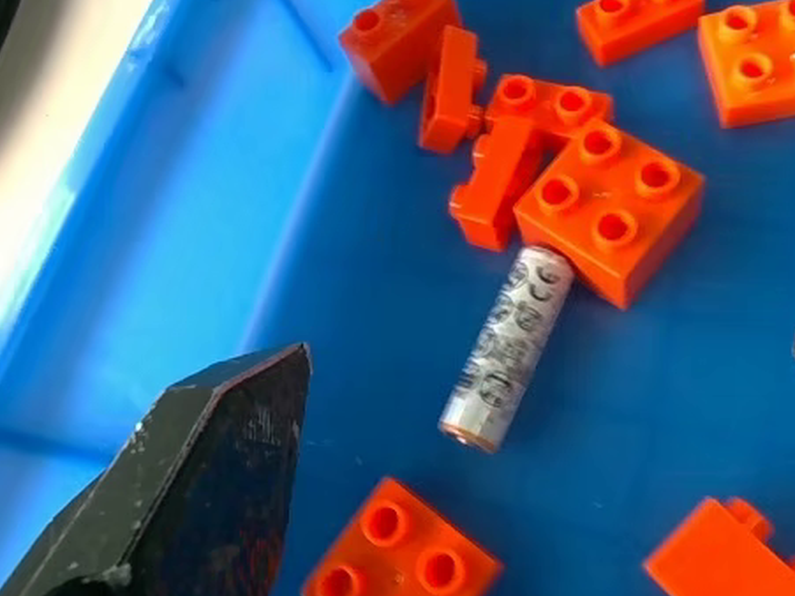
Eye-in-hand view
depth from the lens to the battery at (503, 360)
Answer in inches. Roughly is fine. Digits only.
6
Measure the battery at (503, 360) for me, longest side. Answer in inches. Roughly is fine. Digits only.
2
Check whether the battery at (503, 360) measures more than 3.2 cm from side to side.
no
